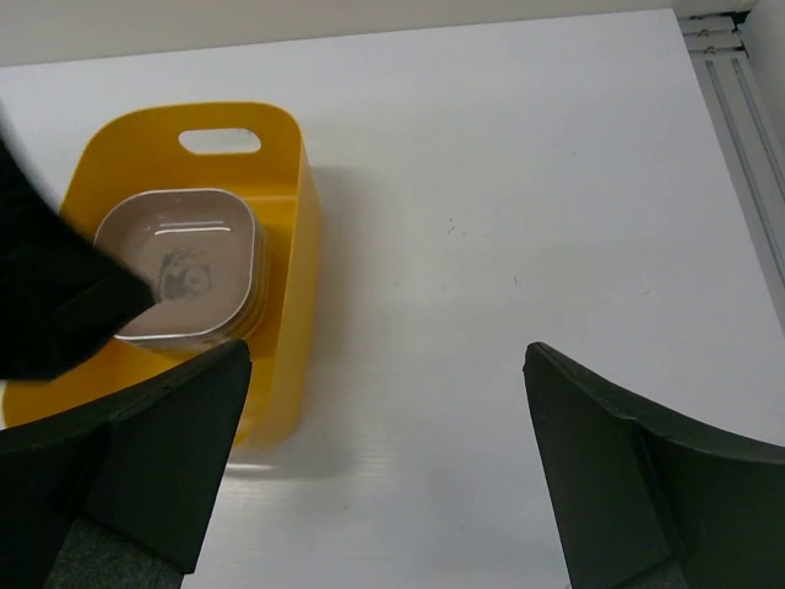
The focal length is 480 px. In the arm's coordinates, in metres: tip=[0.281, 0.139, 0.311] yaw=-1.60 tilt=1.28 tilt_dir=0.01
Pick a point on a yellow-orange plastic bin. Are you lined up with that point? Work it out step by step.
Yellow-orange plastic bin: at (135, 156)
Going straight down, the gripper lands at: (440, 448)
Error right in the picture: about -0.287 m
Error up in the picture: about 0.264 m
Picture right, in the arm's axes = (cos(yaw), sin(yaw)) = (cos(-1.60), sin(-1.60)) = (-0.029, -1.000)
Picture up, in the arm's axes = (-sin(yaw), cos(yaw)) = (1.000, -0.029)
Move = error right * picture right + error up * picture up = -0.287 * (-0.029, -1.000) + 0.264 * (1.000, -0.029) = (0.272, 0.279) m
New position = tip + move = (0.281, 0.139) + (0.272, 0.279) = (0.553, 0.418) m
Distance to move = sqrt(0.272^2 + 0.279^2) = 0.390 m
Lined up (within 0.02 m)? 0.390 >= 0.02, so no
